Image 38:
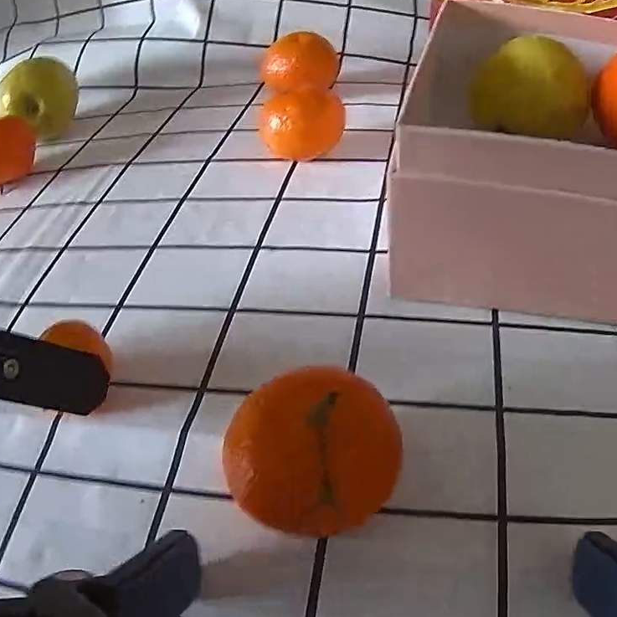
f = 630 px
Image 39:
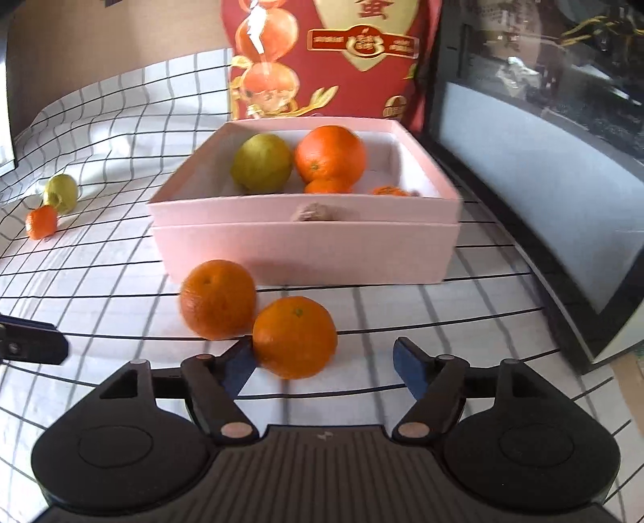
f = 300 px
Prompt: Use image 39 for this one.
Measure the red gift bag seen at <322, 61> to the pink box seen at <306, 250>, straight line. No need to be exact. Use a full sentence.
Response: Taking depth into account, the red gift bag seen at <322, 61> and the pink box seen at <306, 250> are 231 mm apart.

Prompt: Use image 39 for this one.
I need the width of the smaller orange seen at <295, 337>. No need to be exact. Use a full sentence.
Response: The real width of the smaller orange seen at <295, 337> is roughly 37 mm.

